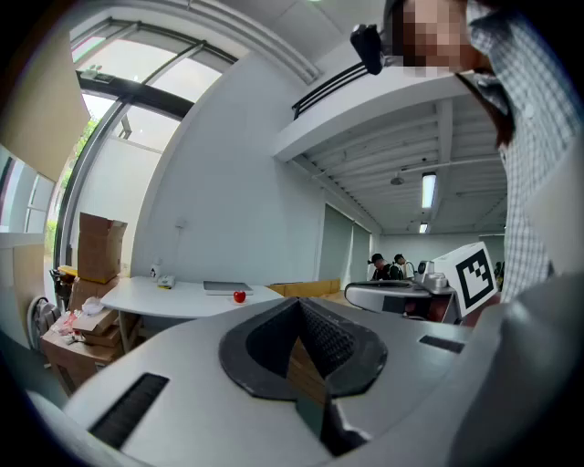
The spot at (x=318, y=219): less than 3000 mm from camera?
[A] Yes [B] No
[A]
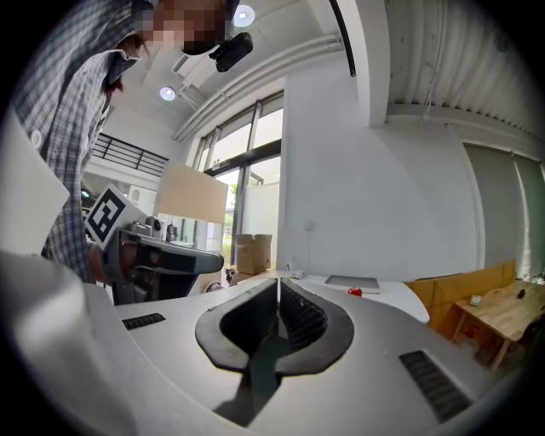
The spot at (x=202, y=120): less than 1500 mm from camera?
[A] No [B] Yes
[A]
